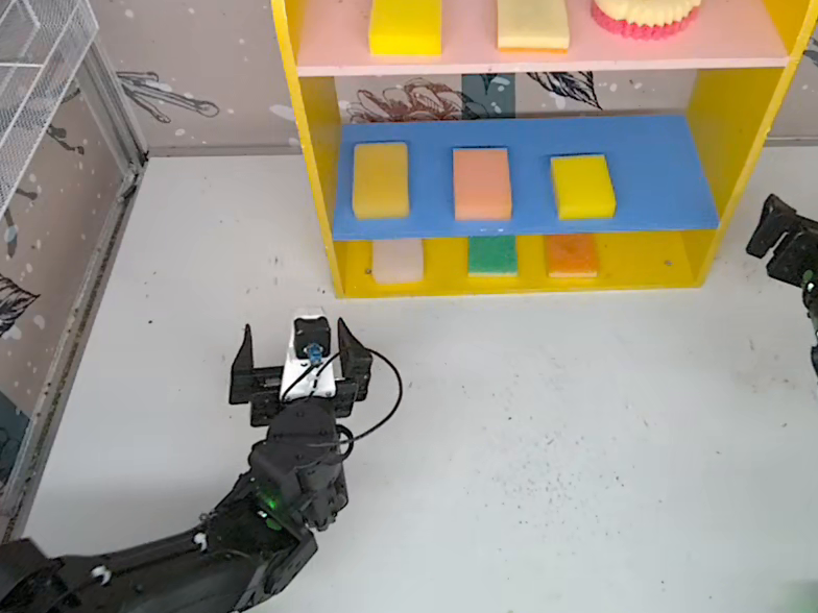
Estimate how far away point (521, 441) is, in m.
0.918
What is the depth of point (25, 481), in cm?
94.5
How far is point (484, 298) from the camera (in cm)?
105.0
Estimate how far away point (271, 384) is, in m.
0.727
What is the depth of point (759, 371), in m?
0.982
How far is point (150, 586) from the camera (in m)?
0.511
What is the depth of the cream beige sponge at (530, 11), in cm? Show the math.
Physical span ≈ 7.8 cm
Edges: (491, 11), (569, 11)
Span in the image = 569 - 491 = 78 px
Focal length ≈ 760 px
Distance from the camera = focal length × physical span / span in the image = 760 × 7.8 / 78 = 76.0 cm
